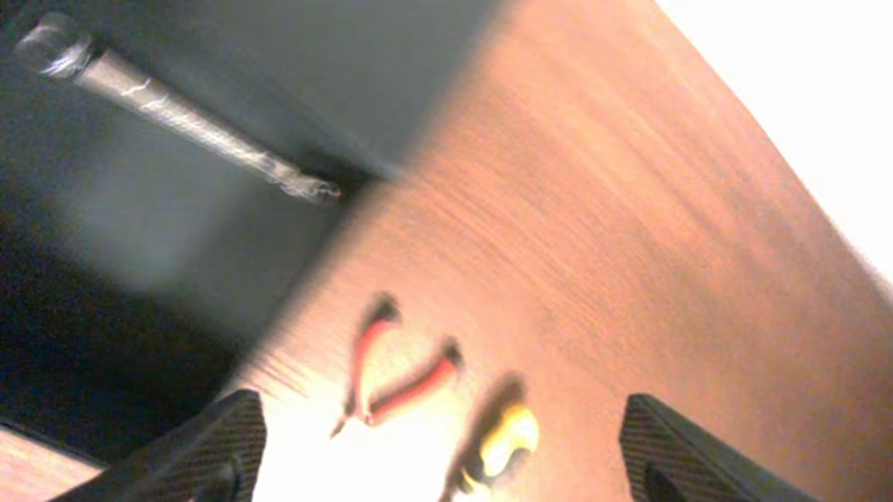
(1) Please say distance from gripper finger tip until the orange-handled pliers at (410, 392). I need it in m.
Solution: 0.240 m.
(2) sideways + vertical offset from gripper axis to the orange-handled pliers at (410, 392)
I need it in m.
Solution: Left by 0.024 m, then down by 0.157 m.
